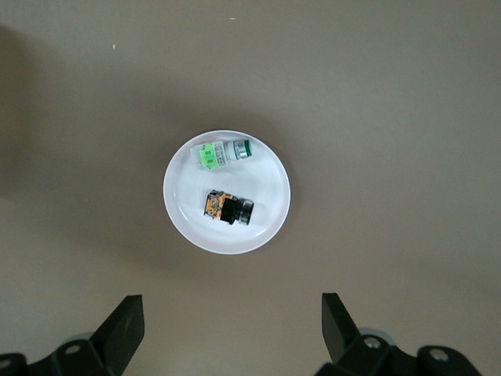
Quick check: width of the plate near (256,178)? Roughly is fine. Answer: about 19cm
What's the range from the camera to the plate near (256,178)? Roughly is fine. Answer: about 44cm
